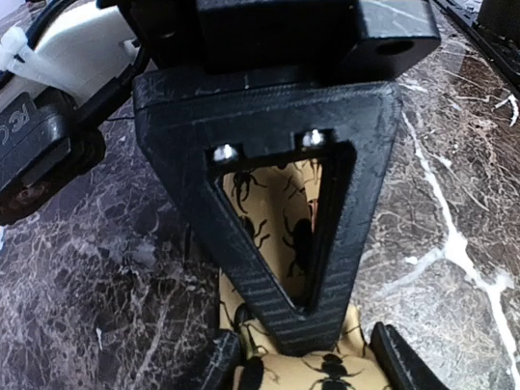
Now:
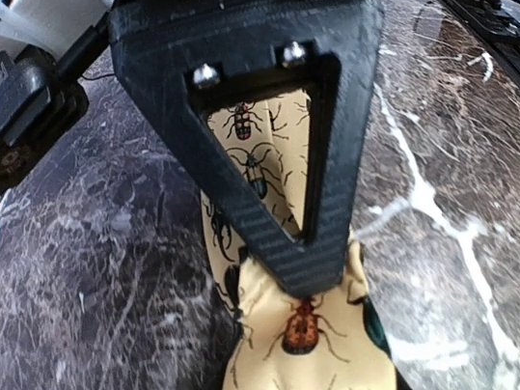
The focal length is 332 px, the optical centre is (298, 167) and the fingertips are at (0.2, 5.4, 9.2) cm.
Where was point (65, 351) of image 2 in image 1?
out of view
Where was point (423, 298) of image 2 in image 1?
[454, 351]
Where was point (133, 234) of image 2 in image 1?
[158, 268]
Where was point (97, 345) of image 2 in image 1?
[118, 387]
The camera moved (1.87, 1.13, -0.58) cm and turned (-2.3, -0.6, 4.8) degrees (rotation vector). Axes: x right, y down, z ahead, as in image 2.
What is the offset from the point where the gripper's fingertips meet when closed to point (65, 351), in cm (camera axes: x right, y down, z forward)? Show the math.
Same point in image 1: out of view, so can't triangulate
Estimated depth ~ 8.8 cm
Right of the camera ~ -8.6 cm
Down from the camera ~ 6.8 cm
From the fingertips = (right, down, depth) - fingertips = (-8.6, 6.8, 8.8) - (0.2, 5.4, 9.2) = (-8.8, 1.4, -0.4) cm
Is that point where the fingertips would close? no
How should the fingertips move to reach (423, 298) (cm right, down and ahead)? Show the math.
Same point in image 1: (454, 351)
Lens distortion: too large to triangulate
Estimated depth ~ 10.8 cm
Right of the camera ~ 4.5 cm
Down from the camera ~ 4.8 cm
From the fingertips = (right, down, depth) - fingertips = (4.5, 4.8, 10.8) - (0.2, 5.4, 9.2) = (4.3, -0.6, 1.6) cm
Is that point where the fingertips would close? no
